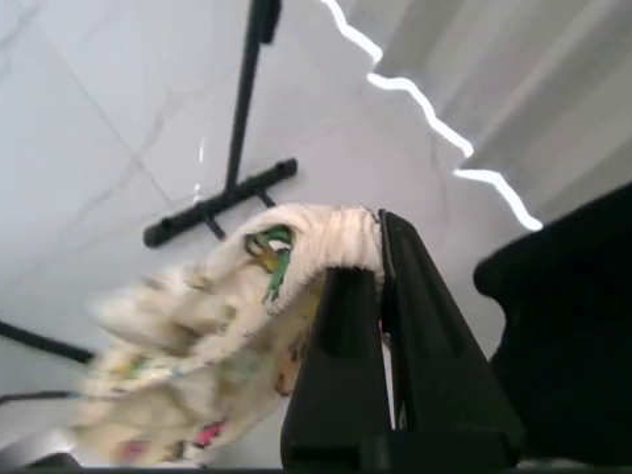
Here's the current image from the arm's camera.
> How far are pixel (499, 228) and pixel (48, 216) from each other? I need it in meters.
About 1.119 m.
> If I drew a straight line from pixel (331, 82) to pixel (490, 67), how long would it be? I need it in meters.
About 0.457 m.
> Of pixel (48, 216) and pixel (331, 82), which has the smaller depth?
Pixel (48, 216).
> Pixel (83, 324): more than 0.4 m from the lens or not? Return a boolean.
True
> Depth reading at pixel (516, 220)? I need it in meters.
About 1.237 m.
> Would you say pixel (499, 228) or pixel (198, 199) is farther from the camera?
Pixel (499, 228).
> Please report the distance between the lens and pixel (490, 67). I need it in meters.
About 1.137 m.
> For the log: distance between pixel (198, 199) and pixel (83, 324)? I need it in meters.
About 0.350 m.
